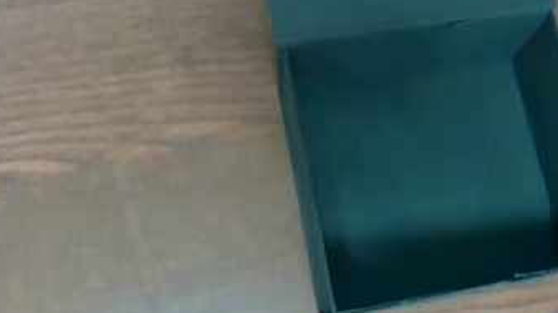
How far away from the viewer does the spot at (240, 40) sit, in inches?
18in.
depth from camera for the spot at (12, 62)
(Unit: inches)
18in.
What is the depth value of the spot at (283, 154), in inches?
17in.
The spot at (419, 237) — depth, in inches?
16in.
